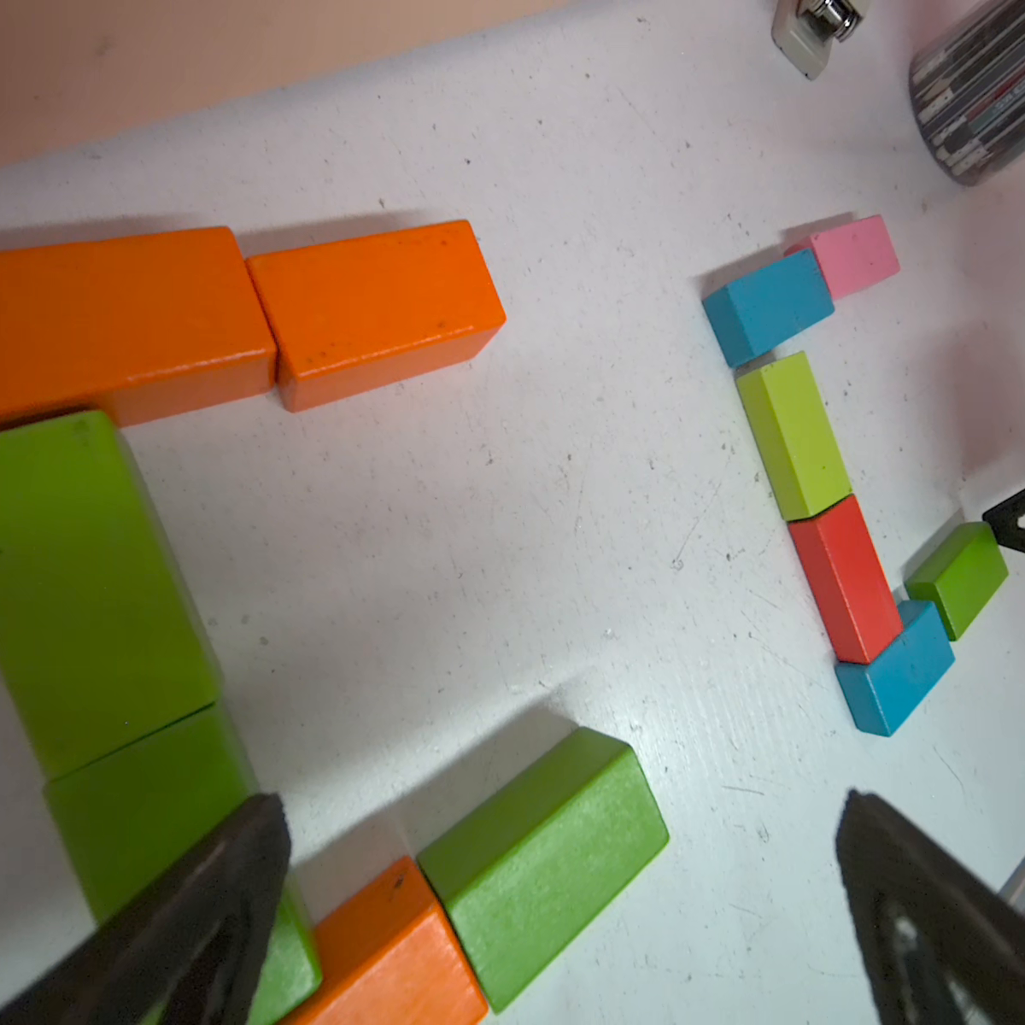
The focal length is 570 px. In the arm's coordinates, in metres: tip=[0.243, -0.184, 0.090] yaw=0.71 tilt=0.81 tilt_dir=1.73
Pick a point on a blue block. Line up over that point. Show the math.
Blue block: at (779, 301)
Going straight down, the gripper lands at: (429, 746)
Error right in the image ≈ 0.131 m
Error up in the image ≈ 0.151 m
Image right, in the arm's axes = (cos(yaw), sin(yaw)) = (cos(0.71), sin(0.71)) = (0.758, 0.652)
Image up, in the arm's axes = (-sin(yaw), cos(yaw)) = (-0.652, 0.758)
Move = error right × image right + error up × image up = 0.131 × (0.758, 0.652) + 0.151 × (-0.652, 0.758) = (0.001, 0.200) m
New position = tip + move = (0.243, -0.184) + (0.001, 0.200) = (0.244, 0.016) m
Distance to move = √(0.001² + 0.200²) = 0.200 m
Lined up already (within 0.02 m)? 0.200 ≥ 0.02, so no
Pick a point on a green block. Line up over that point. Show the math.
Green block: at (546, 852)
Going straight down, the gripper lands at: (429, 746)
Error right in the image ≈ 0.023 m
Error up in the image ≈ -0.021 m
Image right, in the arm's axes = (cos(yaw), sin(yaw)) = (cos(0.71), sin(0.71)) = (0.758, 0.652)
Image up, in the arm's axes = (-sin(yaw), cos(yaw)) = (-0.652, 0.758)
Move = error right × image right + error up × image up = 0.023 × (0.758, 0.652) + (-0.021) × (-0.652, 0.758) = (0.031, -0.001) m
New position = tip + move = (0.243, -0.184) + (0.031, -0.001) = (0.274, -0.185) m
Distance to move = √(0.031² + (-0.001)²) = 0.031 m
Lined up already (within 0.02 m)? 0.031 ≥ 0.02, so no
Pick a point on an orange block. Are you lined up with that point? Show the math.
Orange block: at (124, 325)
Going straight down, the gripper lands at: (429, 746)
Error right in the image ≈ -0.075 m
Error up in the image ≈ 0.087 m
Image right, in the arm's axes = (cos(yaw), sin(yaw)) = (cos(0.71), sin(0.71)) = (0.758, 0.652)
Image up, in the arm's axes = (-sin(yaw), cos(yaw)) = (-0.652, 0.758)
Move = error right × image right + error up × image up = -0.075 × (0.758, 0.652) + 0.087 × (-0.652, 0.758) = (-0.114, 0.017) m
New position = tip + move = (0.243, -0.184) + (-0.114, 0.017) = (0.129, -0.167) m
Distance to move = √((-0.114)² + 0.017²) = 0.115 m
Lined up (within 0.02 m)? 0.115 ≥ 0.02, so no
